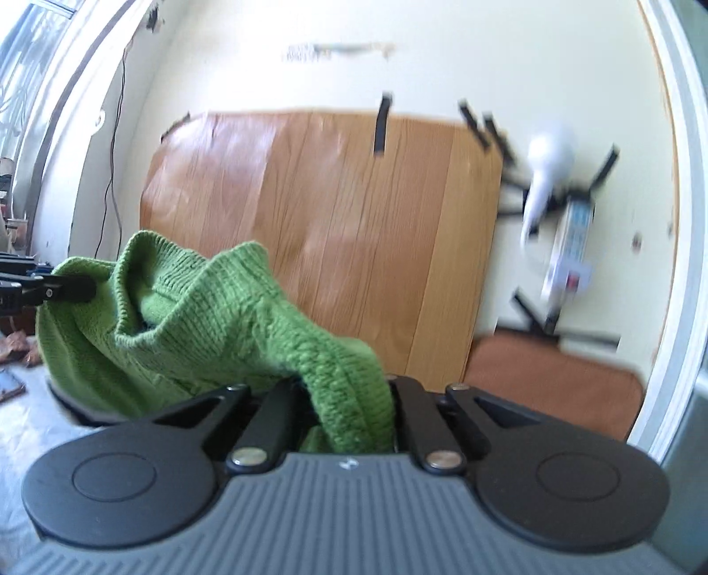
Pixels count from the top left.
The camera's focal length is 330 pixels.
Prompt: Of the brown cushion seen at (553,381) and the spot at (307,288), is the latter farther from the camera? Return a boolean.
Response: True

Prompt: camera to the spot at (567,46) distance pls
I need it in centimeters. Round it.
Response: The depth is 41 cm.

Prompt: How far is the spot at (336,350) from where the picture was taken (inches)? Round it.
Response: Depth: 3 in.

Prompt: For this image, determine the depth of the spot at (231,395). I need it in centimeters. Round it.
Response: Roughly 8 cm.

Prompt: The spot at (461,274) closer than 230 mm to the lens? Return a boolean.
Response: False

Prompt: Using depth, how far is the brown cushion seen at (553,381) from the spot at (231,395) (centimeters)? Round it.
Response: Somewhere around 45 cm.

